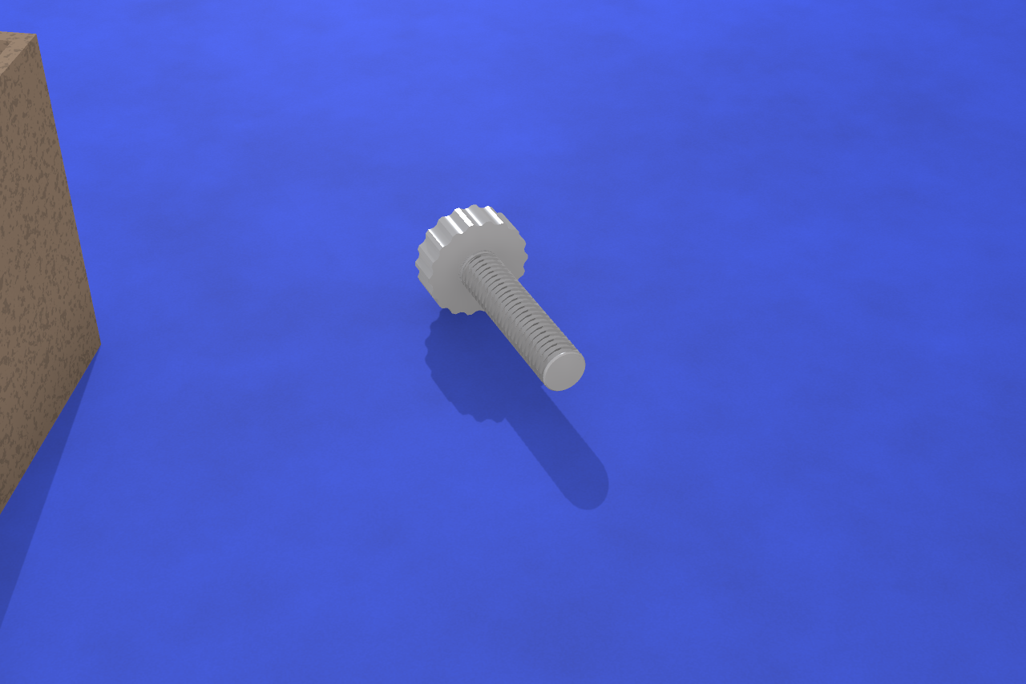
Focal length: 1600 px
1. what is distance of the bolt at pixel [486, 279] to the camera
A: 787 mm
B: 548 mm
B
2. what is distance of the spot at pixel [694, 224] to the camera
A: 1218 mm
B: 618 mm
B
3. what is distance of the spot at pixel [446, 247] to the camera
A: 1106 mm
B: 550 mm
B
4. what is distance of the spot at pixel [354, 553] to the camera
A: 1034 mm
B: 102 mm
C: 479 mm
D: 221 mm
C
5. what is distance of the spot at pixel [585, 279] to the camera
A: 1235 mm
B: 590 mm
B
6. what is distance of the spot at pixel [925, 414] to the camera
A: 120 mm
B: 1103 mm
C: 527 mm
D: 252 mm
C
